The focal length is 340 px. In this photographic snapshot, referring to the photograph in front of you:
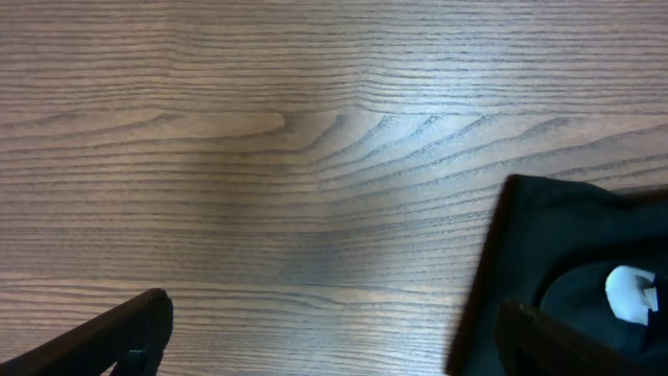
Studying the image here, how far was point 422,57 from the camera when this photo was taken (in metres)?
0.219

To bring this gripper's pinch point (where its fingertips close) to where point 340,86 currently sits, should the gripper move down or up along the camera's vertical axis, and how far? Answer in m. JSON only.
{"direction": "up", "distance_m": 0.102}

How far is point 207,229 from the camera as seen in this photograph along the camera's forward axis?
243 mm

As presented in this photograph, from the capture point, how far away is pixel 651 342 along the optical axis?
0.757 ft

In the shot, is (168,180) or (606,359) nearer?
(606,359)

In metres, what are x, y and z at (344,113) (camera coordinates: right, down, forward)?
(0.006, -0.050, 0.227)

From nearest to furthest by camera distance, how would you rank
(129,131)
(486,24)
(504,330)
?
(504,330)
(486,24)
(129,131)

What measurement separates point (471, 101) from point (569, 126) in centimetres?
6.7

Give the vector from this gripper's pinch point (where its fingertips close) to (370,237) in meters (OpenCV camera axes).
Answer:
(0.025, 0.001, 0.144)

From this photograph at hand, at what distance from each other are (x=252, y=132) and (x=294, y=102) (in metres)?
0.035

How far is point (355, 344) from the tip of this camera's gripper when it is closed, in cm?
17.8

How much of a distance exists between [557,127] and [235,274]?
0.244 metres

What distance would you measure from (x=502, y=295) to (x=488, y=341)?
0.117ft

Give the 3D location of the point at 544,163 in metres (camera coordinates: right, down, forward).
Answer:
(0.140, -0.017, 0.226)

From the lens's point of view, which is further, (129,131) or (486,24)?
(129,131)

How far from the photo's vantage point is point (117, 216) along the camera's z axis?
245mm

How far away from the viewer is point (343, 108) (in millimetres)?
226

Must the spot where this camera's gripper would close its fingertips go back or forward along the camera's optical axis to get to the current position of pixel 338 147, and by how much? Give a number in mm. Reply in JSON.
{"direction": "forward", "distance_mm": 135}

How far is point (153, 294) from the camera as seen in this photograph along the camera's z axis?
89mm

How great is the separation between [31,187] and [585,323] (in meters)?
0.404

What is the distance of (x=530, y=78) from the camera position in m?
0.218

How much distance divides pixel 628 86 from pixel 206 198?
29.1 centimetres

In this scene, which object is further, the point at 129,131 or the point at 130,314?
the point at 129,131

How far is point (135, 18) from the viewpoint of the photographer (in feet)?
0.731

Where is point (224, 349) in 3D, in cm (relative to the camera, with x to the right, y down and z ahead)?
(-8.4, 12.3, 25.8)

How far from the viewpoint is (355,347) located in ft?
0.830

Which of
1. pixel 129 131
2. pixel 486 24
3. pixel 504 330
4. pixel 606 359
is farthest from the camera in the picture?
pixel 129 131
